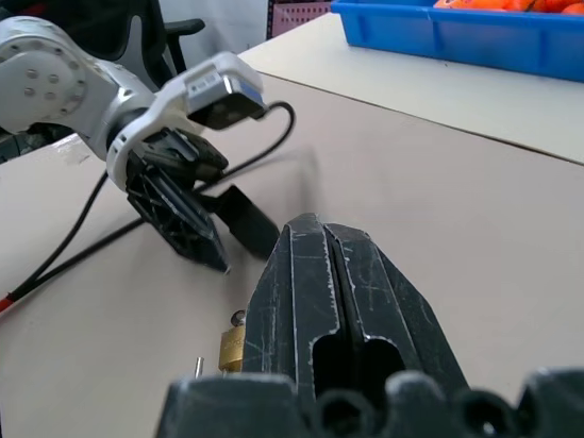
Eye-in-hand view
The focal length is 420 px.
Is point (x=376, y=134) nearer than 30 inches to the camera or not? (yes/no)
Yes.
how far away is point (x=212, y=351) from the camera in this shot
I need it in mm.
237 millimeters.
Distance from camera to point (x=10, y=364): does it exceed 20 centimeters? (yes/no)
Yes.
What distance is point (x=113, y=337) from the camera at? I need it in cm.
26.2 centimeters.
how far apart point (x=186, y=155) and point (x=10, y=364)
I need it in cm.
17.4 centimeters.
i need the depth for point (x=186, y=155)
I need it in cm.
27.7 centimeters.
